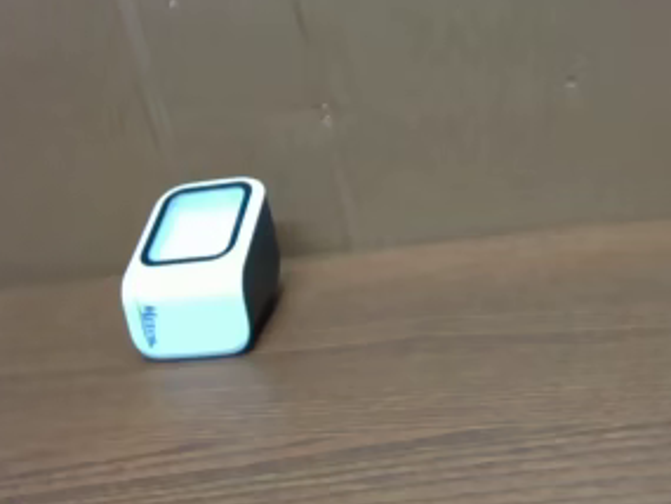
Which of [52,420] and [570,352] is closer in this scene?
[570,352]

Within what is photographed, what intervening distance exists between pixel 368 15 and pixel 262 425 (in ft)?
1.045

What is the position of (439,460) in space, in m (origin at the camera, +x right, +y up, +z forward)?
(0.054, -0.107, 0.386)

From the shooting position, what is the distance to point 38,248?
749 mm

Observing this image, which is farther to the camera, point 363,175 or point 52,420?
point 363,175

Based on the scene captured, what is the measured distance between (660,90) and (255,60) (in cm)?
31.4

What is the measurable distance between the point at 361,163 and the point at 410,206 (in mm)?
54

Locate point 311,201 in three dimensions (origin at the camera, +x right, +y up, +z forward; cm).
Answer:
(-1.8, 4.3, 66.2)

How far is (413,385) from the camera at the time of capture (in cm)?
45.6

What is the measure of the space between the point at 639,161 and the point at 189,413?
1.257 ft

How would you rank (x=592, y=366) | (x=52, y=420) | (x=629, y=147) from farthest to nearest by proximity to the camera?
(x=629, y=147) > (x=52, y=420) > (x=592, y=366)

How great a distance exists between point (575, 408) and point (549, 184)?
0.252 meters

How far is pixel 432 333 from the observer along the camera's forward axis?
50.8 centimetres

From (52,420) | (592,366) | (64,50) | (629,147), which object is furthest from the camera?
(64,50)

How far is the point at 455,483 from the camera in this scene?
36.8cm

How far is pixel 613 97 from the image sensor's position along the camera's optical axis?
1.860 feet

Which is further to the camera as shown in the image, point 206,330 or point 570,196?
point 570,196

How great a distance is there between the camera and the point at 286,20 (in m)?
0.601

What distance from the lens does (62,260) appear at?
74.9cm

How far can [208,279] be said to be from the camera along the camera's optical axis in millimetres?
519

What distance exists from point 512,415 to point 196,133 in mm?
380

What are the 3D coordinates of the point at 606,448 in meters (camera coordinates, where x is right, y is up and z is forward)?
(0.135, -0.098, 0.367)

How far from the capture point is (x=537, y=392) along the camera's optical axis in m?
0.421
